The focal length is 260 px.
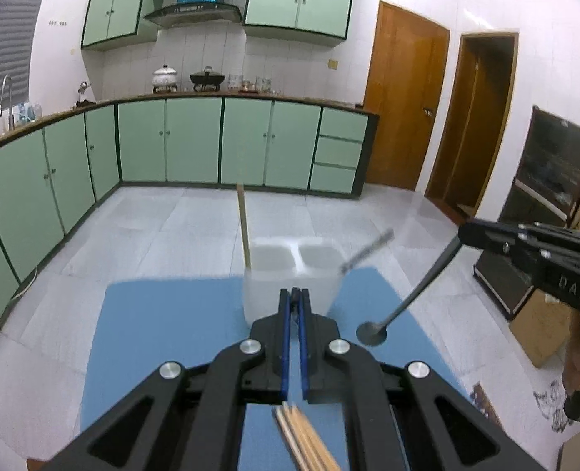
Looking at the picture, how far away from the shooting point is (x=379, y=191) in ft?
8.305

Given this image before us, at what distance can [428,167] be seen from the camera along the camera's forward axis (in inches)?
101.31

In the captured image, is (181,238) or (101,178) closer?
(181,238)

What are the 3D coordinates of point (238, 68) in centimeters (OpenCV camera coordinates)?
(-47.9, -154.0, 196.1)

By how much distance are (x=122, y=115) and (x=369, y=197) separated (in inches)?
91.91

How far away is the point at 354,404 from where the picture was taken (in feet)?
0.172

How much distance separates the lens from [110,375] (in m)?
0.257

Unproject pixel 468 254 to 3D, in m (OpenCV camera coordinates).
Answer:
(1.440, 0.151, 1.697)

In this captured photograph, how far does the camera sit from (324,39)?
1.647 m

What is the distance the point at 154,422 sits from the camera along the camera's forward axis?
0.139 ft

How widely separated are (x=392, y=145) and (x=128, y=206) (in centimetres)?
258.9

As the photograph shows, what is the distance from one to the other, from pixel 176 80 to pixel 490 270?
2797mm

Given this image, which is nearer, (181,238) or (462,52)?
(181,238)

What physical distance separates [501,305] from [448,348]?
0.686 metres

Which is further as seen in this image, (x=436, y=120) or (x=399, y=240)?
(x=436, y=120)

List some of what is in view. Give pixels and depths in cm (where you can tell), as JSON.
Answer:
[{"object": "blue mat", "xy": [166, 337], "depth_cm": 33.9}, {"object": "white two-compartment utensil holder", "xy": [292, 279], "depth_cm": 33.4}, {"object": "dark cabinet", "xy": [541, 196]}, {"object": "metal utensil handle", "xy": [368, 250]}, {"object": "metal spoon", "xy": [413, 291]}, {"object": "wooden chopstick", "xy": [243, 228]}]

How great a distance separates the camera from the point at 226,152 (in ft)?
6.190

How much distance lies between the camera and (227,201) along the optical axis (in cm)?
187.2
